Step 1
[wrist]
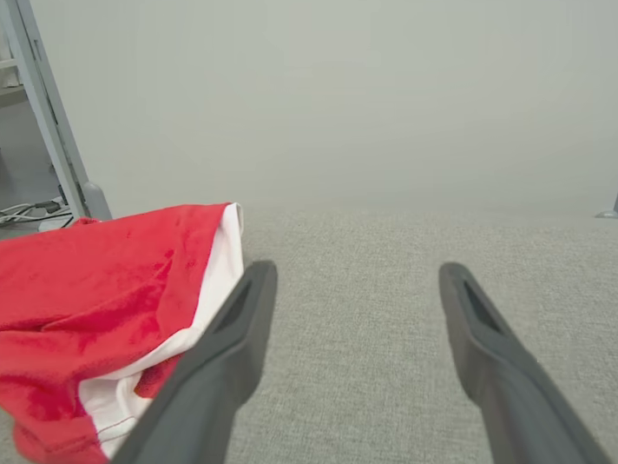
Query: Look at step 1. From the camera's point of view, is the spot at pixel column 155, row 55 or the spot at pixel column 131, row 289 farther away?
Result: The spot at pixel column 155, row 55.
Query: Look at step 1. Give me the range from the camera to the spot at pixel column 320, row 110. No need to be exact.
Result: 69 cm.
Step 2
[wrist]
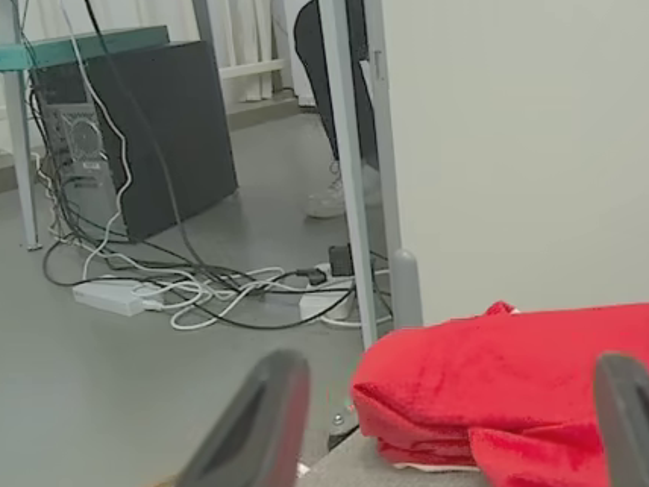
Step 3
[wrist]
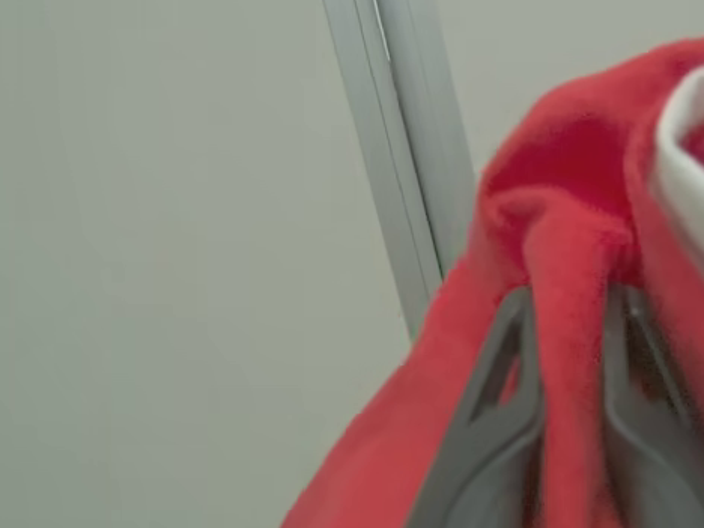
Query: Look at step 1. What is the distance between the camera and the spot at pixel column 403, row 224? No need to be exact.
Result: 39 cm.
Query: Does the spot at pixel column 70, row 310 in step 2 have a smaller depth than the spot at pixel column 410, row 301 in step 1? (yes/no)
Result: No.
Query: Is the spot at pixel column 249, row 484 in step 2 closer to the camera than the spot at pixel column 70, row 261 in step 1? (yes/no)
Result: Yes.
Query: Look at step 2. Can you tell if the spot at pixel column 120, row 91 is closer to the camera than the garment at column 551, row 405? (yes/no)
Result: No.
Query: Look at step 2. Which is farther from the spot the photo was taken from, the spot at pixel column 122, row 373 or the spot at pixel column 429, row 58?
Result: The spot at pixel column 122, row 373.
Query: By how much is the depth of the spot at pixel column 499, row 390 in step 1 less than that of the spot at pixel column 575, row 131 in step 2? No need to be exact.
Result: 74 cm.
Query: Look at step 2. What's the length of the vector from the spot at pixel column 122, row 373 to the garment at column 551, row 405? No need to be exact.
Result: 111 cm.
